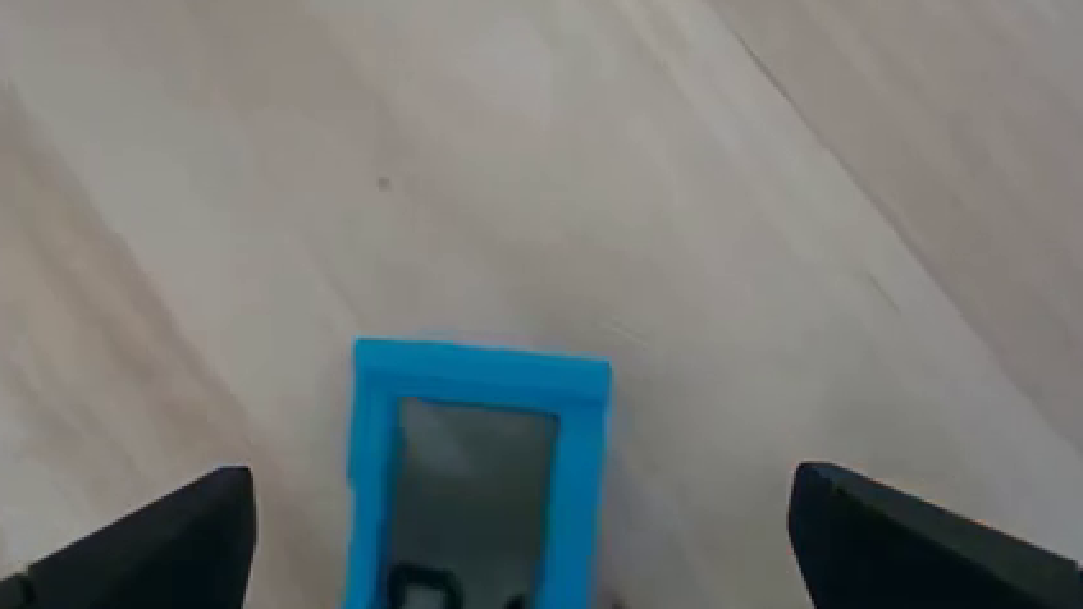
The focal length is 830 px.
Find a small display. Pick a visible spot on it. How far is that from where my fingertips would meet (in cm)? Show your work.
Where the fingertips would meet: pixel (535, 504), depth ≈ 10.9 cm
Small display: pixel (472, 459), depth ≈ 11.7 cm
Ahead = object depth - fingertip depth = 11.7 - 10.9 = 0.8 cm
Right of the fingertips ≈ -0.8 cm
Down from the fingertips ≈ -0.5 cm
Straight-line distance = √(ahead² + right² + down²) = √(0.8² + (-0.8)² + (-0.5)²) = 1.2 cm
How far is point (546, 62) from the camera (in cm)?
12.8
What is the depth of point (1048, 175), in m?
0.117
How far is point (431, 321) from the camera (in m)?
0.130
